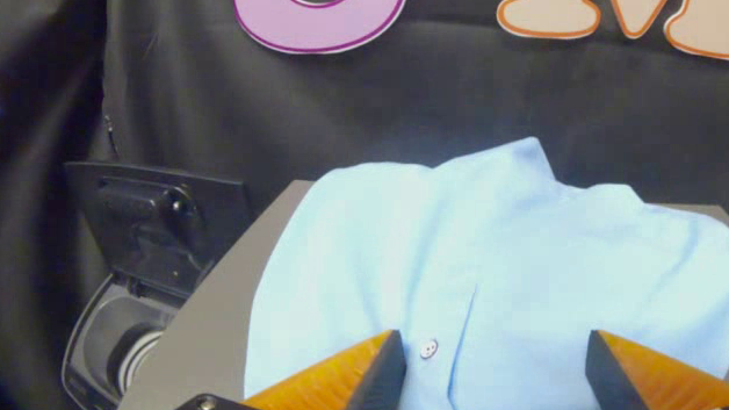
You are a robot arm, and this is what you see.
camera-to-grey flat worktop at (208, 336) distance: 190 mm
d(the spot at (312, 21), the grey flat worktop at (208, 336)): 413 mm
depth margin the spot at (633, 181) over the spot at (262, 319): 216 mm
